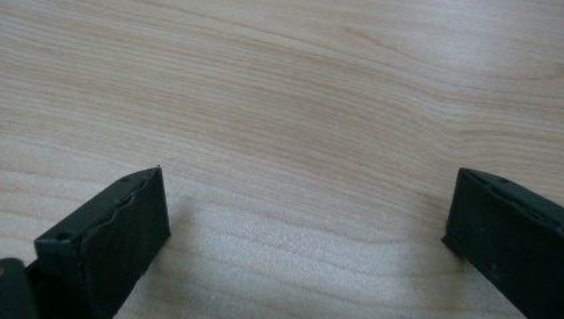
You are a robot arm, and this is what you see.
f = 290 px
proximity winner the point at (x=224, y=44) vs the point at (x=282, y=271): point at (x=282, y=271)
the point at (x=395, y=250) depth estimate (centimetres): 9.4
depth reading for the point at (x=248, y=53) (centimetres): 13.3
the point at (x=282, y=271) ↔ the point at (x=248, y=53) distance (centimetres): 9.5
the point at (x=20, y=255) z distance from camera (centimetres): 9.2
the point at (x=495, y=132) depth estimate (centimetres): 11.4
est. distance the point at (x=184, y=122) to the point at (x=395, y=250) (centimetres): 9.1
